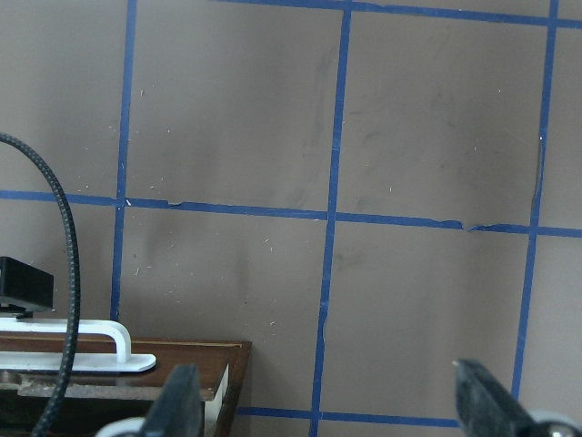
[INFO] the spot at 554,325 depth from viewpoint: 50.1 cm
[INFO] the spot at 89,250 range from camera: 49.0 cm
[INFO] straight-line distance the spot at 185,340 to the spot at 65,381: 20.9 cm
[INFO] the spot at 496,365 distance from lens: 50.3 cm
